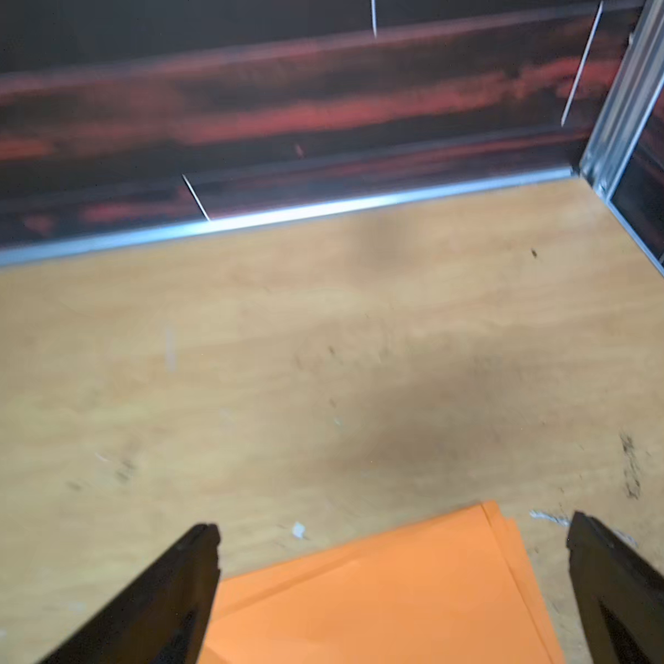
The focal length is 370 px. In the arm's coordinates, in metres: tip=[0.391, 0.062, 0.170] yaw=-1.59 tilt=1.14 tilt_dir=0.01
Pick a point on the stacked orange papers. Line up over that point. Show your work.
Stacked orange papers: pixel (382, 598)
Spot straight below the gripper: (398, 603)
Error right in the picture ≈ -0.010 m
Error up in the picture ≈ 0.002 m
Picture right, in the arm's axes = (cos(yaw), sin(yaw)) = (cos(-1.59), sin(-1.59)) = (-0.019, -1.000)
Picture up, in the arm's axes = (-sin(yaw), cos(yaw)) = (1.000, -0.019)
Move = error right × picture right + error up × picture up = -0.010 × (-0.019, -1.000) + 0.002 × (1.000, -0.019) = (0.002, 0.010) m
Target = tip + move = (0.391, 0.062) + (0.002, 0.010) = (0.393, 0.072) m
Distance to move = √(0.002² + 0.010²) = 0.010 m
Lined up before the move (within 0.02 m)? 0.010 < 0.02, so yes
